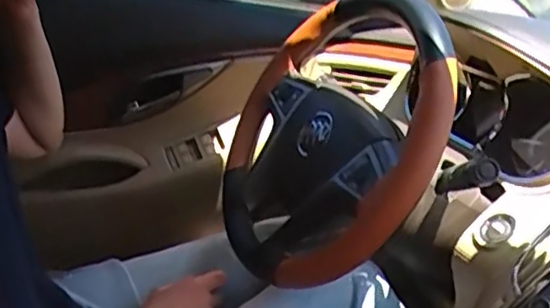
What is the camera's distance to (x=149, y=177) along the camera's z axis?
1.07m

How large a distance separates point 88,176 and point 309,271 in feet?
1.50

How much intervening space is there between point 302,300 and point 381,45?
517 millimetres

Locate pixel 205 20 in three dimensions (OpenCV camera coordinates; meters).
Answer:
(-0.101, -0.196, 0.939)

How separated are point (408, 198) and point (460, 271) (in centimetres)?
20.4

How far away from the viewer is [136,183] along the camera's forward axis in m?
1.06

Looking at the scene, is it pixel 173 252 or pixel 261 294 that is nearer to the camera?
pixel 261 294

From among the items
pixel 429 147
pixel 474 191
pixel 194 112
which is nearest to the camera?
pixel 429 147

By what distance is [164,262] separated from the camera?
924 millimetres

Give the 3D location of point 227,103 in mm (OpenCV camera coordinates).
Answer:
(-85, -90, 1149)

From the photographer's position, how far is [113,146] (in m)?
1.04

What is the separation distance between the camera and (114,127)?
104.7 cm

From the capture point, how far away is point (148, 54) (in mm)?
911

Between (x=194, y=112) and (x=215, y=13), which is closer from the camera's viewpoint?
(x=215, y=13)

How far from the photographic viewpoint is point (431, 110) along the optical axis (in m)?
0.65

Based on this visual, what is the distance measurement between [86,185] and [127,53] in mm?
256

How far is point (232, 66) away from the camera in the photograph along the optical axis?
1092 mm

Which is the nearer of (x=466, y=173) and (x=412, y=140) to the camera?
(x=412, y=140)

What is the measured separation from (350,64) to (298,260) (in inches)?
18.84

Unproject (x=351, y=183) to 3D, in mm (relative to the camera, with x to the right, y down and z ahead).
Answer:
(83, 32, 699)

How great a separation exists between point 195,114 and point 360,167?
19.41 inches

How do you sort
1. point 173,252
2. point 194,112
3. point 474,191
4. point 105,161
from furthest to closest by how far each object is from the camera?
point 194,112
point 105,161
point 173,252
point 474,191

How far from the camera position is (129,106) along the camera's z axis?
102.1 centimetres
